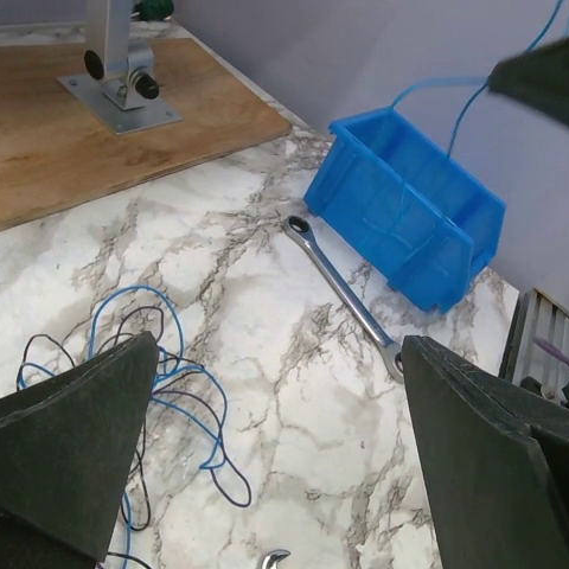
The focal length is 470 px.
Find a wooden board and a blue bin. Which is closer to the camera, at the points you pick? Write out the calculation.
Wooden board: pixel (18, 151), depth ~ 41.8 cm
Blue bin: pixel (402, 204), depth ~ 50.9 cm
Compare the depths: 41.8 < 50.9
Closer to the camera: wooden board
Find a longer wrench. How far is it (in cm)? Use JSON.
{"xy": [296, 228], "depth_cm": 55.0}
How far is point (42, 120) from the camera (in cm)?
45.5
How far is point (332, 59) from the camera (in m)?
0.692
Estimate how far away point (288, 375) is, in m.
0.415
